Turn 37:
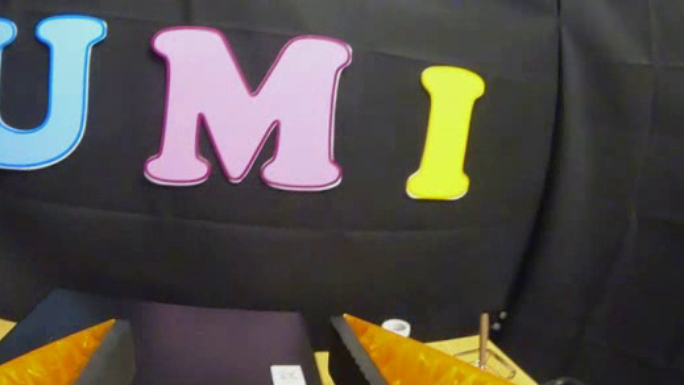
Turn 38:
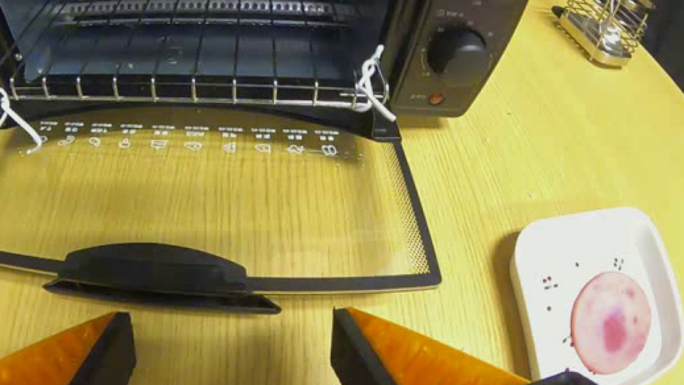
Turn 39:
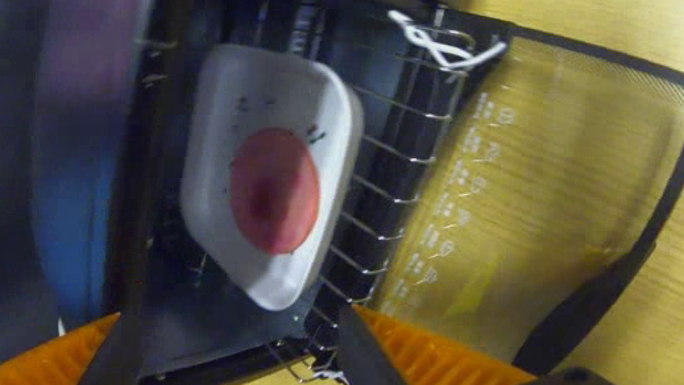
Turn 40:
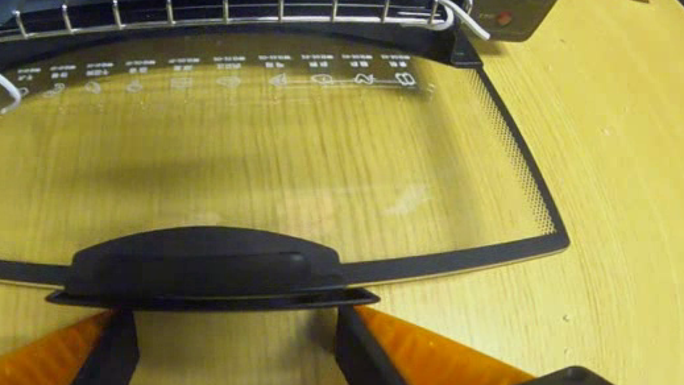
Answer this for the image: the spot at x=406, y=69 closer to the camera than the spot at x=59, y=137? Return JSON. {"estimate": false}
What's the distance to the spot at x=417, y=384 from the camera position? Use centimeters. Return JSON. {"estimate_cm": 10.2}
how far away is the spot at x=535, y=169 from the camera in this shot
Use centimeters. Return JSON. {"estimate_cm": 22.2}
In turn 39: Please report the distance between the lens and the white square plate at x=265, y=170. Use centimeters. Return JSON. {"estimate_cm": 23.8}
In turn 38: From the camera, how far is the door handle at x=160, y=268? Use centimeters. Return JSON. {"estimate_cm": 18.2}
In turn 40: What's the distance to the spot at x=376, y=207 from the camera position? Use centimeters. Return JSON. {"estimate_cm": 19.3}
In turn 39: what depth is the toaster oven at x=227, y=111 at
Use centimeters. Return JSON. {"estimate_cm": 25.4}
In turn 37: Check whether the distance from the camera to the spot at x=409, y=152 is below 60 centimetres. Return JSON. {"estimate": false}
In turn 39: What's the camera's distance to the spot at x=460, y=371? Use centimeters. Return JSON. {"estimate_cm": 10.8}
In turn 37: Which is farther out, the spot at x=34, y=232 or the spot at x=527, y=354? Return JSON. {"estimate": "spot at x=527, y=354"}
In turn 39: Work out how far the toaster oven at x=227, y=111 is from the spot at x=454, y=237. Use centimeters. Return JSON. {"estimate_cm": 16.6}
